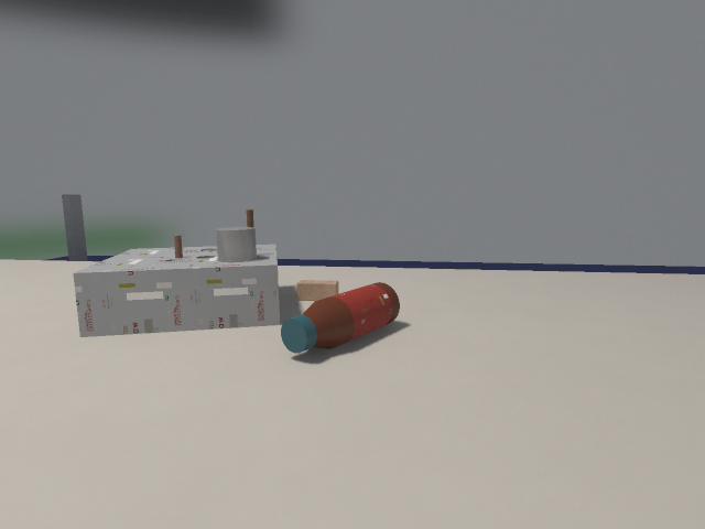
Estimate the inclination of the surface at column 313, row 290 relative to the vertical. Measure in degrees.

Around 0°

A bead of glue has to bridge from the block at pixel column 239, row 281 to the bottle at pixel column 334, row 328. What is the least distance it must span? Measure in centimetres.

Around 7cm

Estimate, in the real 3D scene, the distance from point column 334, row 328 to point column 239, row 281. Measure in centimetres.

Around 14cm

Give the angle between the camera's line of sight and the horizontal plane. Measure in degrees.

Around 9°

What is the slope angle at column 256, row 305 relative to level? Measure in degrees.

Around 90°

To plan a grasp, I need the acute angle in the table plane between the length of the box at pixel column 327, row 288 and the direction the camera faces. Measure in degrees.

Around 81°

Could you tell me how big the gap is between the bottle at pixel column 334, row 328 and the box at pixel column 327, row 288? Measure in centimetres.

Around 10cm

